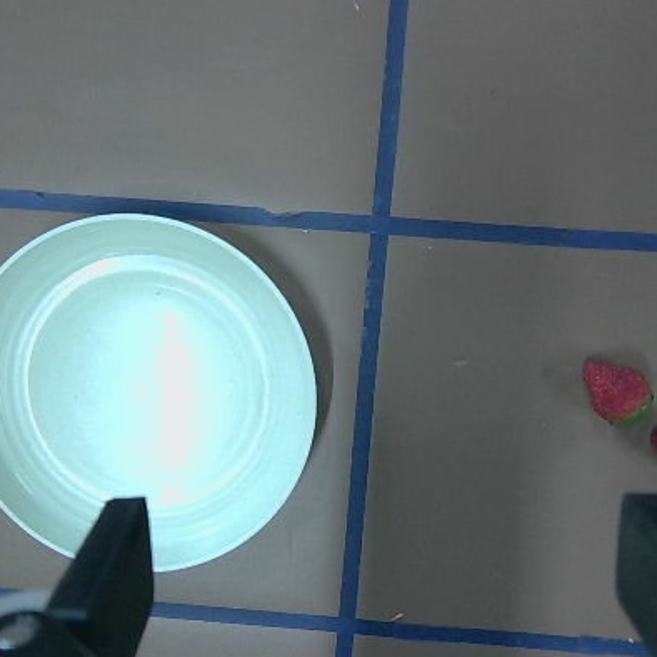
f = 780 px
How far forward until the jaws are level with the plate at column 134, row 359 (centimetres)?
27.0
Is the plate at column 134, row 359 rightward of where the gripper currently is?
No.
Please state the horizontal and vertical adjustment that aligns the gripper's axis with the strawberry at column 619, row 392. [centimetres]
right: 13.5 / down: 4.8
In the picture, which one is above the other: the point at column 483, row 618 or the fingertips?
The fingertips.
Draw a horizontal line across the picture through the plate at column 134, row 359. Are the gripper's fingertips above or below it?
Below.
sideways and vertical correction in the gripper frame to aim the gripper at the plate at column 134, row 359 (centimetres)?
left: 12.5 / down: 3.8
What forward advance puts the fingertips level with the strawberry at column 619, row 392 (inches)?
9.7
